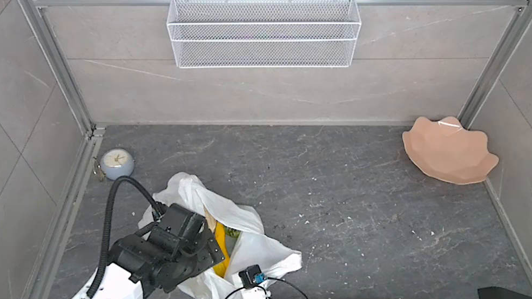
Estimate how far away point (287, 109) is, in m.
1.217
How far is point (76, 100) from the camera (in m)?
1.162
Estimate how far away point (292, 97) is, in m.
1.189
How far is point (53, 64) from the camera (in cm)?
105.5
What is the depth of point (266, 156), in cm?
114.8
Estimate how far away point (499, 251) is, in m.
0.963
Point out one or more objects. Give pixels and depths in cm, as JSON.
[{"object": "pink shell-shaped bowl", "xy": [451, 153], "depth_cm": 114.1}, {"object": "white wire mesh basket", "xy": [329, 36], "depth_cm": 89.6}]
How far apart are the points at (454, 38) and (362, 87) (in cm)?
26.3
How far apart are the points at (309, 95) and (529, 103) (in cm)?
56.3
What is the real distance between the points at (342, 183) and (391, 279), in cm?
28.7
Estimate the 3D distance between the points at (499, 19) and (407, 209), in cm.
53.4
